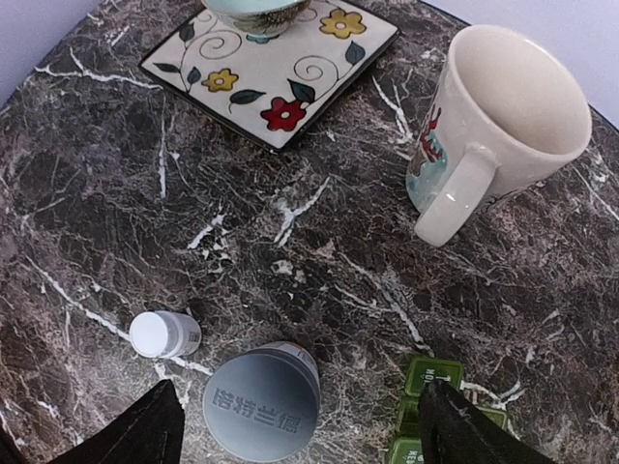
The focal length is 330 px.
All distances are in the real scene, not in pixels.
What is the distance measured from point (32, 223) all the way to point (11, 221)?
0.042 metres

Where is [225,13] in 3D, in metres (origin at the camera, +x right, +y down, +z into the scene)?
(-0.066, -0.195, 0.246)

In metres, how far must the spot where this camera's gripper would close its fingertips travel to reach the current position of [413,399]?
0.148

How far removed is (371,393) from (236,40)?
360 mm

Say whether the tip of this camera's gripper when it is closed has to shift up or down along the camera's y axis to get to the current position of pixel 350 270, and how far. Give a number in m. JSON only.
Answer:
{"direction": "up", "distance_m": 0.024}

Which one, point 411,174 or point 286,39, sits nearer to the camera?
point 411,174

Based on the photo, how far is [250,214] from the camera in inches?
10.46

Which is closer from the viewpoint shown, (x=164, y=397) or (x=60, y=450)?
(x=164, y=397)

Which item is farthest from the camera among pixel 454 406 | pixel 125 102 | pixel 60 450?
pixel 125 102

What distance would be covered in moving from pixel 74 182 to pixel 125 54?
0.176 meters

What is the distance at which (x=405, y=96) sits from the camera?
29.3 centimetres

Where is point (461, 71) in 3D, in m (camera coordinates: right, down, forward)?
(0.091, -0.092, 0.157)

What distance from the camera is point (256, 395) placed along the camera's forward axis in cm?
12.9

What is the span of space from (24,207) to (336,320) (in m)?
0.348

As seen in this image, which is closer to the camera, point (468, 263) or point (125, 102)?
point (468, 263)

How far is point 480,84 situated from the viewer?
0.578 feet

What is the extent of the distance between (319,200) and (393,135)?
92 millimetres

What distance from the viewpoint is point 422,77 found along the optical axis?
30.0cm

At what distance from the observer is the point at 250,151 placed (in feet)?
0.925

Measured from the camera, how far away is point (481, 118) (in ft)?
0.422

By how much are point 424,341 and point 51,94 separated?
1.661 feet

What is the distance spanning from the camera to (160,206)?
0.271 metres

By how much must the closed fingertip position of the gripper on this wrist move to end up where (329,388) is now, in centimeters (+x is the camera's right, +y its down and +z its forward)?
(2.1, 6.3, 13.2)

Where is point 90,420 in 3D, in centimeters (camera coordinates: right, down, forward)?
(-18.5, 16.6, 21.9)

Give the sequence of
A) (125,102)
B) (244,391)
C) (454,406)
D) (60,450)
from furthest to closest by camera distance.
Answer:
(125,102)
(60,450)
(244,391)
(454,406)

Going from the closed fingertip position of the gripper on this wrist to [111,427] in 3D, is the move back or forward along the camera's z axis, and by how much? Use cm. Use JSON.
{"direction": "back", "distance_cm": 3.1}

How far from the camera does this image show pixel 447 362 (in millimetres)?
204
